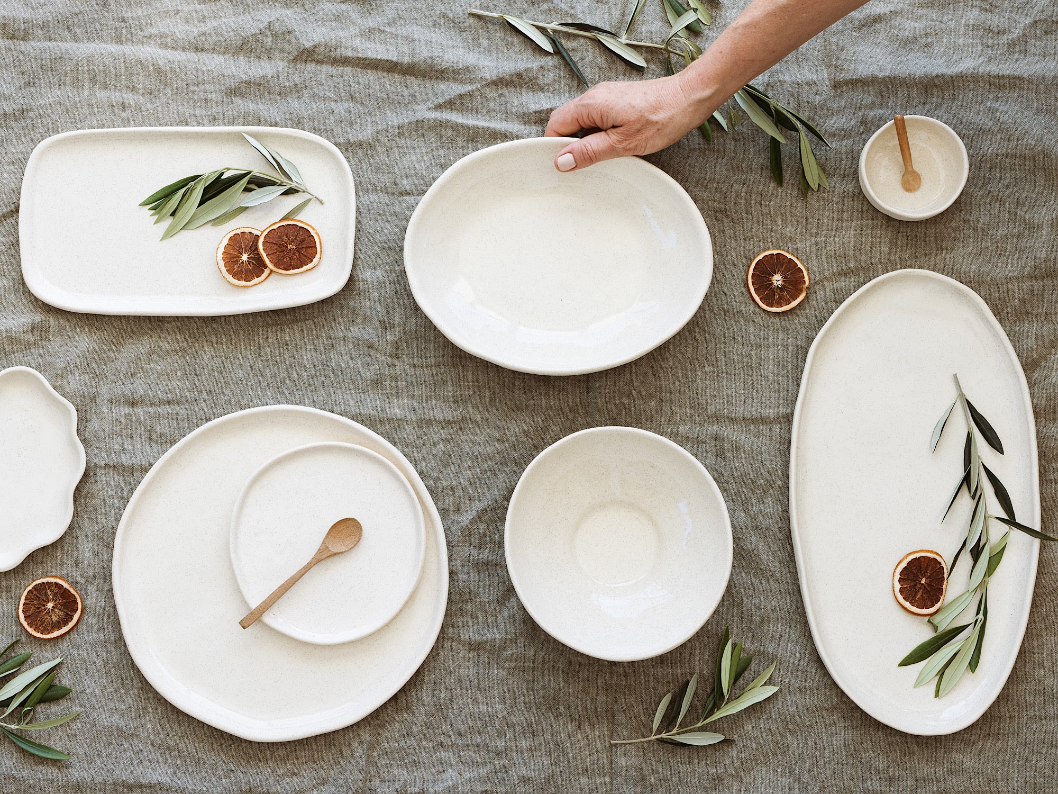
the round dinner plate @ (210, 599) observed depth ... 30 in
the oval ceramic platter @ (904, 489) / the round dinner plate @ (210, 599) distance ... 23 in
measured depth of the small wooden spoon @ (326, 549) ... 30 in
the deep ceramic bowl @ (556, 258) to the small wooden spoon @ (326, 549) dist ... 12 in
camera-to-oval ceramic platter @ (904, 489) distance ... 31 in
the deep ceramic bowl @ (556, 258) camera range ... 32 in
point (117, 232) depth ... 31 in
